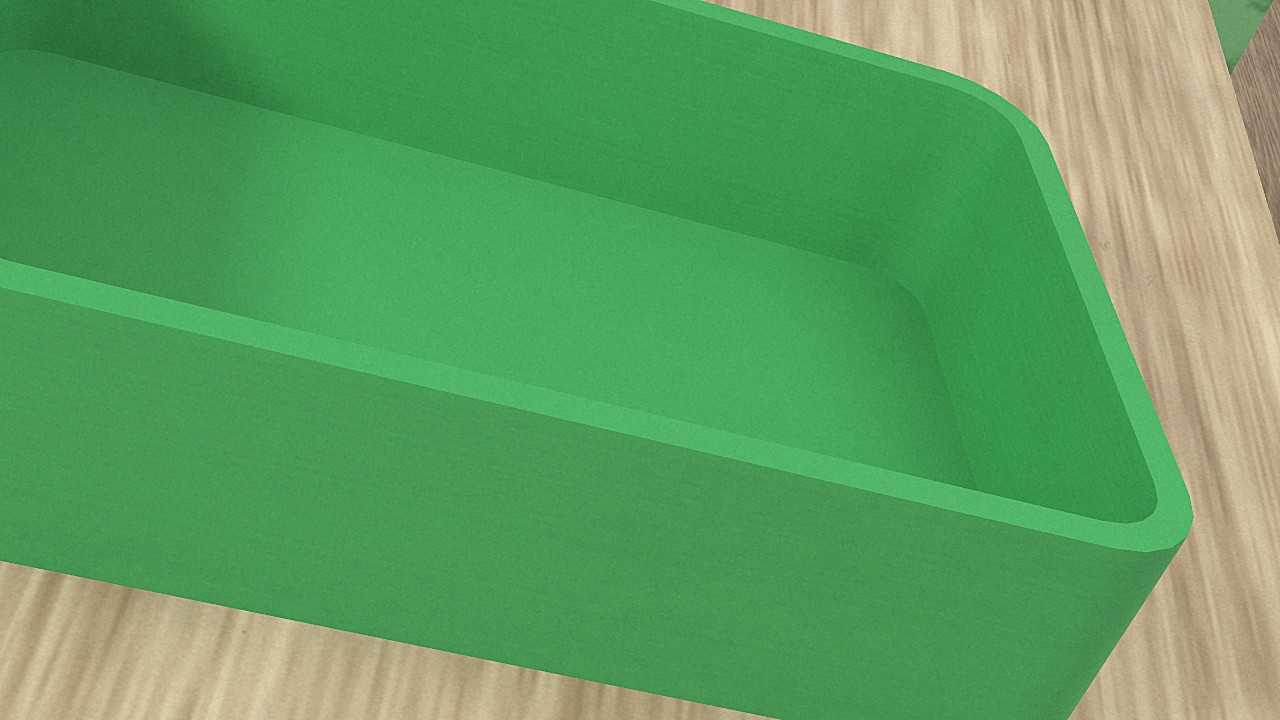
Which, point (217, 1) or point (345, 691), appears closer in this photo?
point (345, 691)

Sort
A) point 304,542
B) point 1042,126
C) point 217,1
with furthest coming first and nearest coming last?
1. point 1042,126
2. point 217,1
3. point 304,542

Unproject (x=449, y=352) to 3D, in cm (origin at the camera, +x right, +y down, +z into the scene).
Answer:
(-3.1, -0.1, 37.8)

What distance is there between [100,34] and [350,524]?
13.2cm

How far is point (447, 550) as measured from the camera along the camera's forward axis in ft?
1.039

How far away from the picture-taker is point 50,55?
0.405 m

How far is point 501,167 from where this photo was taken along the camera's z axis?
427mm

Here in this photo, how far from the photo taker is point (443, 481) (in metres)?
0.309

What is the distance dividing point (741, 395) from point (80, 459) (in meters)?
0.131

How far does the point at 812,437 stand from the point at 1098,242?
127mm

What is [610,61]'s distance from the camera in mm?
416

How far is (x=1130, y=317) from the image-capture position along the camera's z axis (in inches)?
18.70

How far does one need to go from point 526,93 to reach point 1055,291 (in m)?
0.100

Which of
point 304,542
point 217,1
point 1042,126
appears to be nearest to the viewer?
point 304,542

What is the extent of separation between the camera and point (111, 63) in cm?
40.8

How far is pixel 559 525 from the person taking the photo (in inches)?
12.42

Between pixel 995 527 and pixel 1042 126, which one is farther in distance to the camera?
pixel 1042 126

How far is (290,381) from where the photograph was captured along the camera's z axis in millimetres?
297

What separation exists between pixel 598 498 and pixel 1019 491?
0.099m

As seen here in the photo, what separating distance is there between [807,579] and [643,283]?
0.336 ft

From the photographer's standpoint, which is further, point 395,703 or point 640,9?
point 640,9

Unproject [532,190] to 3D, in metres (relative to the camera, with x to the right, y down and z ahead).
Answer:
(-0.020, -0.031, 0.426)

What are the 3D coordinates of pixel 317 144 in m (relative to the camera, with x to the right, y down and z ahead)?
(-0.057, -0.038, 0.413)
